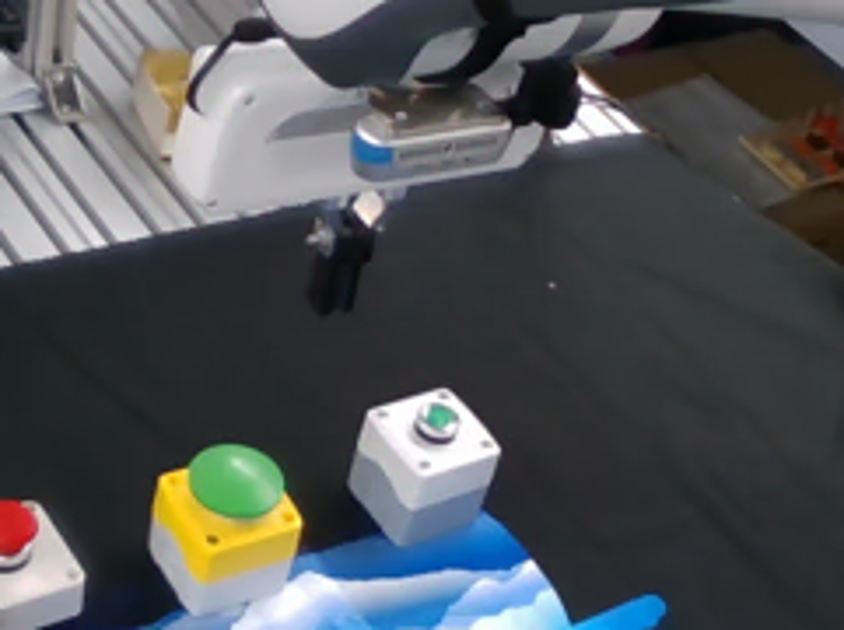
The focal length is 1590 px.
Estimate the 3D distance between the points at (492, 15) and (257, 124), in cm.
22.8
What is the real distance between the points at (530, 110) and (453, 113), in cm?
4.6
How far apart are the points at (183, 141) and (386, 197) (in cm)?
12.0
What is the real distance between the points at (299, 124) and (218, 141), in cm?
4.3
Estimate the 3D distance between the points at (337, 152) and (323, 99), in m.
0.035
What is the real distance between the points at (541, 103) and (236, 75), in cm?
17.3
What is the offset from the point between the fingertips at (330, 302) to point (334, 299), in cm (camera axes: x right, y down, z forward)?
0.3, 0.0, -1.5
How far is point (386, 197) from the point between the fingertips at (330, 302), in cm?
7.8
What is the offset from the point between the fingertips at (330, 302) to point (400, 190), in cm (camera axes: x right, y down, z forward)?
4.0, -5.3, -4.9
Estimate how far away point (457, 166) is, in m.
0.825
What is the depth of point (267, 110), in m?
0.730
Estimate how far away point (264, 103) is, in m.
0.725
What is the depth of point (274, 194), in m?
0.769
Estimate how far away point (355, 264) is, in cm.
85.1
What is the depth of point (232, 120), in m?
0.724
